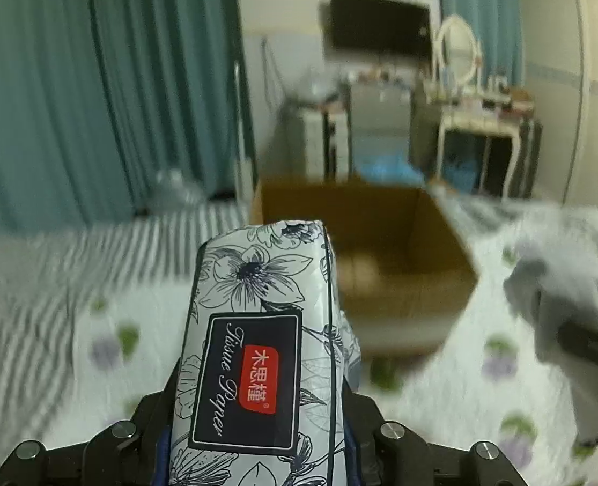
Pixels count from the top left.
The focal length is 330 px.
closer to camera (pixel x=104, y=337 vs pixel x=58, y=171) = pixel x=104, y=337
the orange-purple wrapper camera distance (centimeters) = Not in frame.
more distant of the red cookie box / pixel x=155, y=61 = Not in the image.
